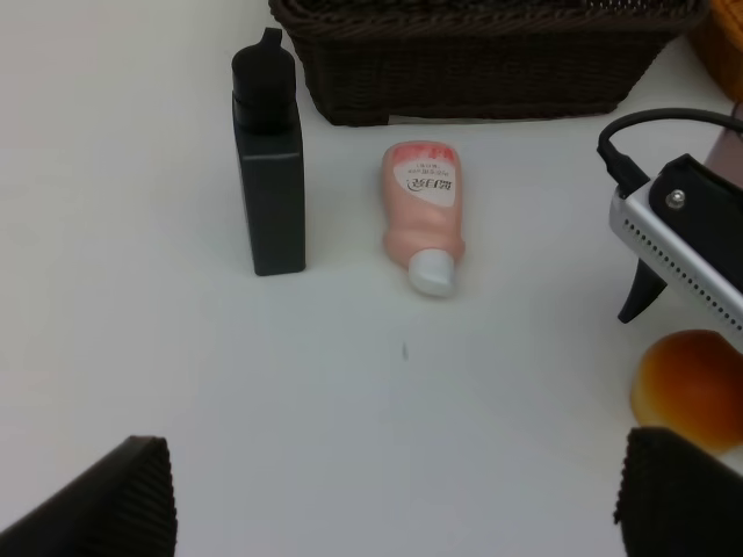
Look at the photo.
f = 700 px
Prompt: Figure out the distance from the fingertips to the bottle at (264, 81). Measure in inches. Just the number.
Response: 10.6

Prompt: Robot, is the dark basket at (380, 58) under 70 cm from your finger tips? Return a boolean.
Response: True

